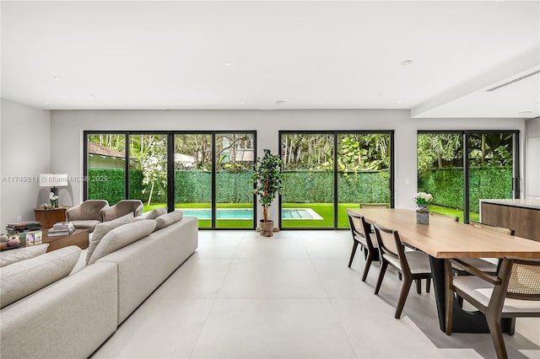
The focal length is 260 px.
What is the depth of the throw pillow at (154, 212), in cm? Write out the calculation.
Opposite edges: (145, 218), (166, 208)
Real span ≈ 32.9 cm
Span in pixels = √((166 - 145)² + (218 - 208)²) = 23 px
Distance = focal length × real span / span in pixels = 260 × 32.9 / 23 = 371.9 cm
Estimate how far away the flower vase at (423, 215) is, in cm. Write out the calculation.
Opposite edges: (422, 204), (423, 224)
Real span ≈ 23.2 cm
Span in pixels = √((423 - 422)² + (224 - 204)²) = 20 px
Distance = focal length × real span / span in pixels = 260 × 23.2 / 20 = 301.6 cm
